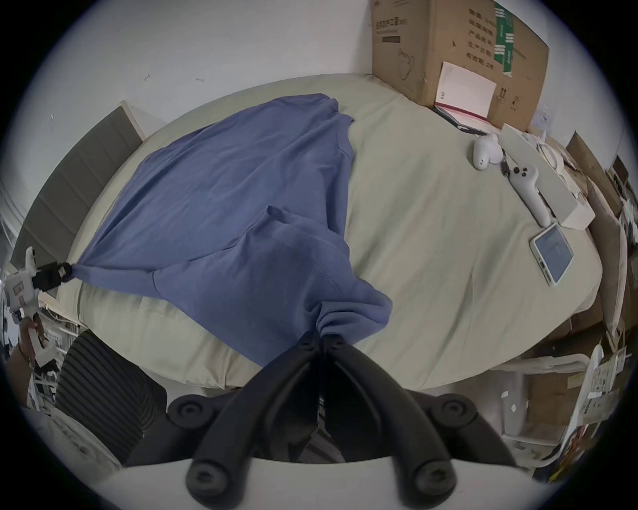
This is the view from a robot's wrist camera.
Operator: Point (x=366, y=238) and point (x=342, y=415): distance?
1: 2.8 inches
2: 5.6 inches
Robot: 2
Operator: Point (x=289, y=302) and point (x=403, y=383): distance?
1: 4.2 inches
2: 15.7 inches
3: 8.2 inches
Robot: 1
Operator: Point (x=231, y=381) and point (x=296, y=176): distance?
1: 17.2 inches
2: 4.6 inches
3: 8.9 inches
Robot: 3
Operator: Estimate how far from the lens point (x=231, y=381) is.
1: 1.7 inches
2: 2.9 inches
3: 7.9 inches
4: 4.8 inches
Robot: 4
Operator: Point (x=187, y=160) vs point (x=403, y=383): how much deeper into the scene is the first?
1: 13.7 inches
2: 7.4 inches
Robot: 2
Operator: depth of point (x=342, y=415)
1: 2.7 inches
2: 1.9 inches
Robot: 1
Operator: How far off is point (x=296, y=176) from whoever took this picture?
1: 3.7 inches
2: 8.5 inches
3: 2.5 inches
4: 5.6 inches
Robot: 2
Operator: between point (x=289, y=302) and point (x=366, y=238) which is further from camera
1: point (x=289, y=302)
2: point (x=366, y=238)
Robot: 2
